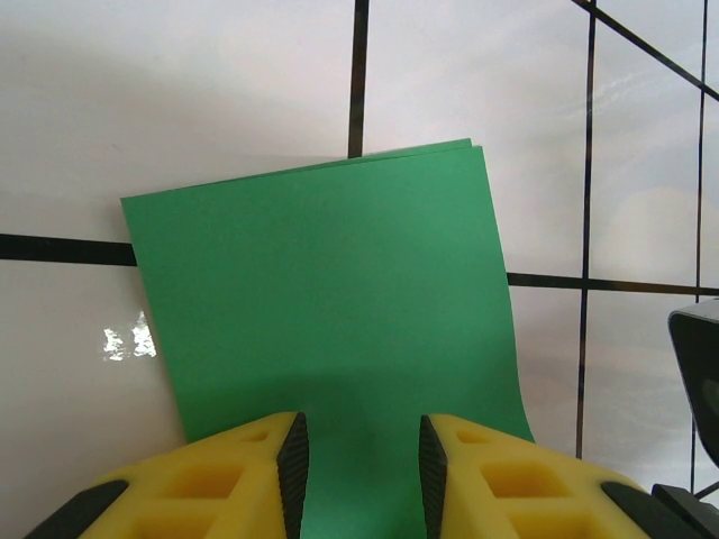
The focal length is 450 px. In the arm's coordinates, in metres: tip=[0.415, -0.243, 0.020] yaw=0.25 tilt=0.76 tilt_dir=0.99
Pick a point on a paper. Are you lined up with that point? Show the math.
Paper: at (327, 304)
Where the gripper would land, going straight down: (341, 423)
Offset right in the image ≈ -0.004 m
Offset up in the image ≈ 0.027 m
Image right, in the arm's axes = (cos(yaw), sin(yaw)) = (cos(0.25), sin(0.25)) = (0.969, 0.247)
Image up, in the arm's axes = (-sin(yaw), cos(yaw)) = (-0.247, 0.969)
Move = offset right * image right + offset up * image up = -0.004 * (0.969, 0.247) + 0.027 * (-0.247, 0.969) = (-0.011, 0.025) m
New position = tip + move = (0.415, -0.243) + (-0.011, 0.025) = (0.404, -0.218) m
Distance to move = sqrt((-0.011)^2 + 0.025^2) = 0.027 m
Lined up (within 0.02 m)? 0.027 >= 0.02, so no
